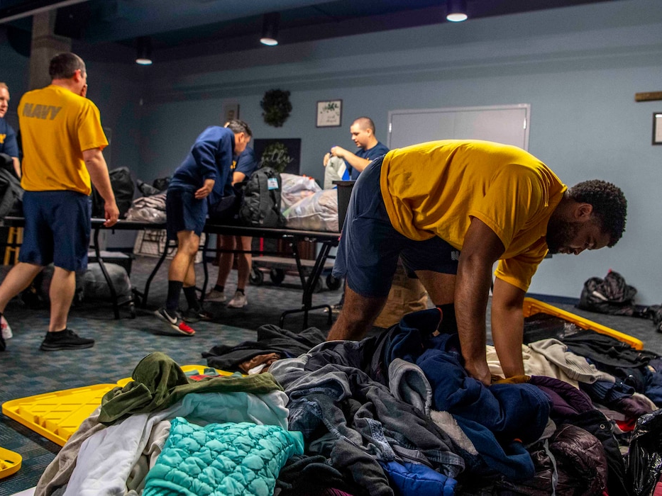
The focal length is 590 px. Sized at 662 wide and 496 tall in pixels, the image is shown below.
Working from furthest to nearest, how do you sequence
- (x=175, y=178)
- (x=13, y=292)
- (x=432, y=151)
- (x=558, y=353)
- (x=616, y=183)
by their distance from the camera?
(x=616, y=183) → (x=175, y=178) → (x=13, y=292) → (x=558, y=353) → (x=432, y=151)

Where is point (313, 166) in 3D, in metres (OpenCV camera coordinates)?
(-0.25, -1.16, 8.37)

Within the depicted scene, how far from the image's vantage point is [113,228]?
4.01m

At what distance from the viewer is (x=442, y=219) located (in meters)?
1.97

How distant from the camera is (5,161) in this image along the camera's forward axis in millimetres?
4057

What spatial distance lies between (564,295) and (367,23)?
446 centimetres

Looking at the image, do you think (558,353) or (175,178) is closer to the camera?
(558,353)

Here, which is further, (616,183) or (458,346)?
(616,183)

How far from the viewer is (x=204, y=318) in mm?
4410

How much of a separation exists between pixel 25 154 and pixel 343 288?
430 cm

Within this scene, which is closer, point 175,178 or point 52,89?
point 52,89

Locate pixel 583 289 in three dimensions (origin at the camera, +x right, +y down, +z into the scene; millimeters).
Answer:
(2692, 442, 6173)

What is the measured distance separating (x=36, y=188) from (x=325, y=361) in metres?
2.18

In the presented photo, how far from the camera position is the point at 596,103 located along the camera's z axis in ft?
20.7

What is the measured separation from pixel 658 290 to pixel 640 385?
13.3 feet

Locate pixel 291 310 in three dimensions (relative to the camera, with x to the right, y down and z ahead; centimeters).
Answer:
(-27, 43, 406)

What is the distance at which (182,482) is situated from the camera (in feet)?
3.72

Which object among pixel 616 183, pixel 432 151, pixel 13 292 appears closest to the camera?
pixel 432 151

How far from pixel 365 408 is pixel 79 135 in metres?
2.36

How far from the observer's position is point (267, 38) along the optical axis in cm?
759

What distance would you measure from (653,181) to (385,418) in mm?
5636

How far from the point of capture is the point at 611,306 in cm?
591

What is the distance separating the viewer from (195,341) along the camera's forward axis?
12.1 feet
